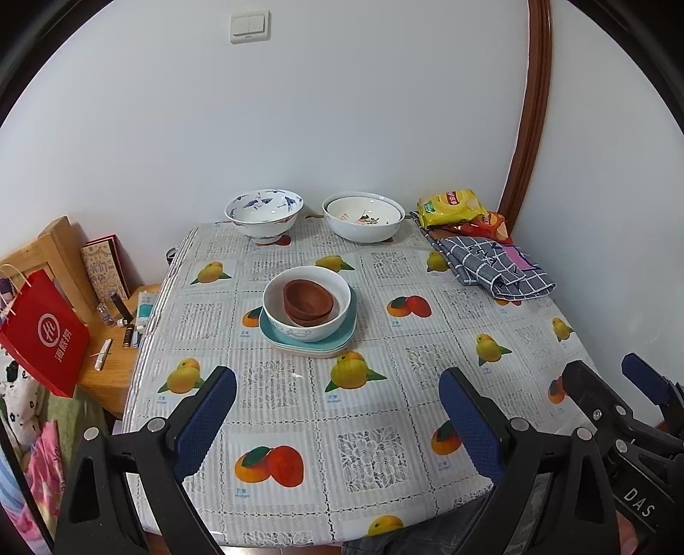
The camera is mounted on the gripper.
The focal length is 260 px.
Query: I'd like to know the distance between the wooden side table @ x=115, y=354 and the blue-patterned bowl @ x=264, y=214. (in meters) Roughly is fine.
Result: 0.56 meters
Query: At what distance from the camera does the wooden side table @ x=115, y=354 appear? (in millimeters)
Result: 503 millimeters
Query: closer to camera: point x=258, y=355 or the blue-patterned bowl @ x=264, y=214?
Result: point x=258, y=355
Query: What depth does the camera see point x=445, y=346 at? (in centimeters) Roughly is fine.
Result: 40 centimeters
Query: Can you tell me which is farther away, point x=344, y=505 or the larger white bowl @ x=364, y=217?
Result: the larger white bowl @ x=364, y=217
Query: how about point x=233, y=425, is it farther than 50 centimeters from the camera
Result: nope
